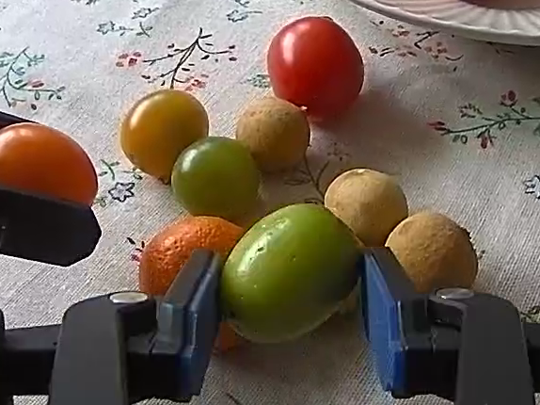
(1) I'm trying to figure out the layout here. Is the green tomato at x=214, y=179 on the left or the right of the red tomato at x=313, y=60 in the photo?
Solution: Left.
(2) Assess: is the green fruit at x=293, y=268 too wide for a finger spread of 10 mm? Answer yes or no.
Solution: Yes.
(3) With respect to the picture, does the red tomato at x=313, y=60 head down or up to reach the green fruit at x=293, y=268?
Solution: Down.
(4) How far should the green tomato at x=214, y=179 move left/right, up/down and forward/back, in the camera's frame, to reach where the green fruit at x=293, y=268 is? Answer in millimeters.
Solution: Right 23 mm, down 10 mm, back 74 mm.
